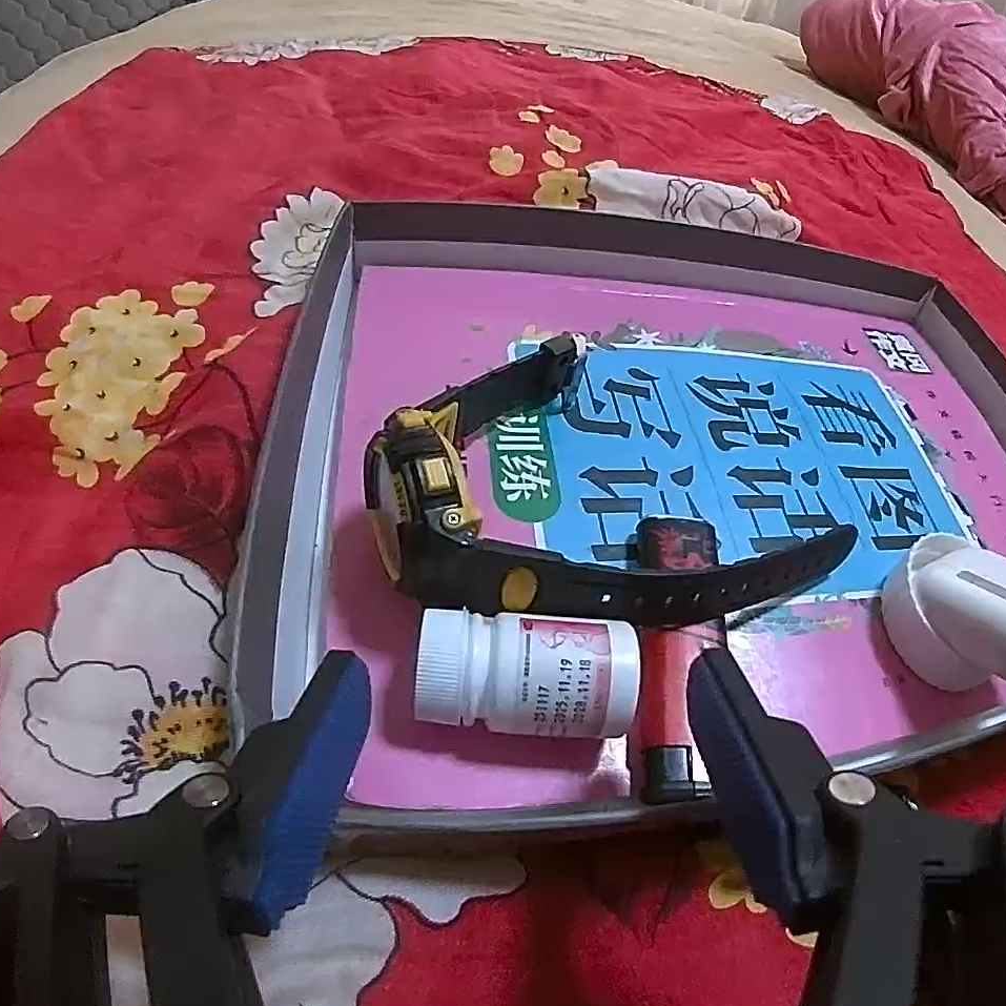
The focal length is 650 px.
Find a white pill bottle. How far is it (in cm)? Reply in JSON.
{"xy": [526, 674], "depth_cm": 12.5}
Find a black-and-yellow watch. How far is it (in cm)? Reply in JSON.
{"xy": [434, 495], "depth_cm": 13.2}
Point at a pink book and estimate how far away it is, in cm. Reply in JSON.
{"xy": [434, 307], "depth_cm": 23.8}
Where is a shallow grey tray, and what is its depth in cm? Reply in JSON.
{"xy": [289, 495], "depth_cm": 15.5}
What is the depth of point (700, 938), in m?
0.121
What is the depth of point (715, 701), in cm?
10.1
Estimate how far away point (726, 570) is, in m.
0.147
